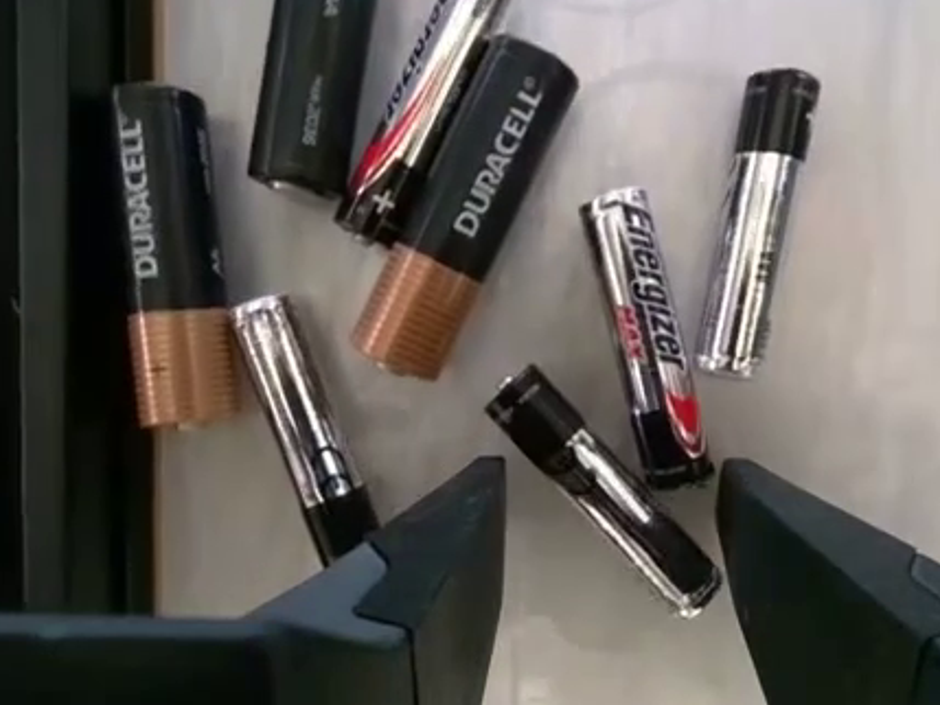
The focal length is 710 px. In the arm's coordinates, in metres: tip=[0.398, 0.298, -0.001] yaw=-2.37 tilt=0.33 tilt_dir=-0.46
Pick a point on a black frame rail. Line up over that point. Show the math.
Black frame rail: pixel (33, 279)
Going straight down, the gripper lands at: (597, 496)
Error right in the image ~ -0.078 m
Error up in the image ~ 0.033 m
Image right, in the arm's axes = (cos(yaw), sin(yaw)) = (cos(-2.37), sin(-2.37)) = (-0.717, -0.697)
Image up, in the arm's axes = (-sin(yaw), cos(yaw)) = (0.697, -0.717)
Move = error right * image right + error up * image up = -0.078 * (-0.717, -0.697) + 0.033 * (0.697, -0.717) = (0.079, 0.031) m
New position = tip + move = (0.398, 0.298) + (0.079, 0.031) = (0.477, 0.329) m
Length of the move = sqrt(0.079**2 + 0.031**2) = 0.085 m
Lined up before moving (within 0.02 m)? 0.085 >= 0.02, so no
